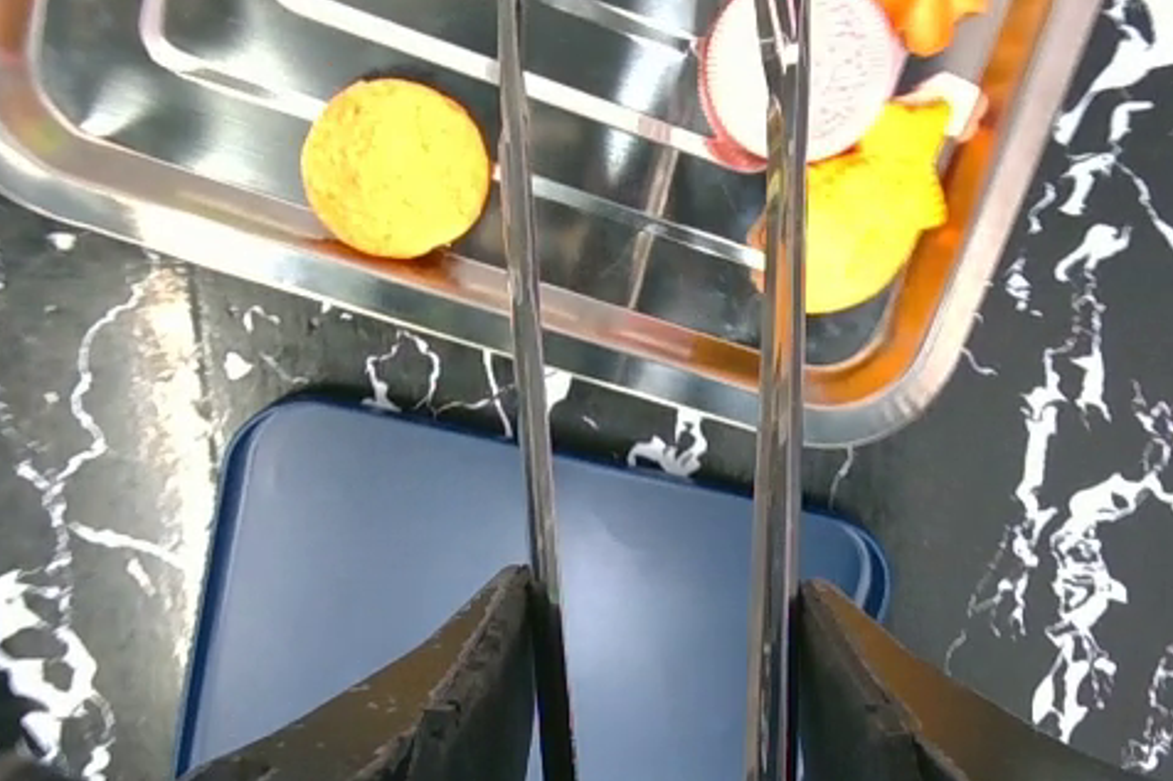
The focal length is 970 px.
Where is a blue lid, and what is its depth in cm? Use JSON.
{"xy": [363, 521], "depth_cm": 26.4}
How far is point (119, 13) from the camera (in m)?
0.221
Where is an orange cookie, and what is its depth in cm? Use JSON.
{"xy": [397, 171], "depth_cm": 23.1}
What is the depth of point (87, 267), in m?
0.236
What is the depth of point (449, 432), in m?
0.259
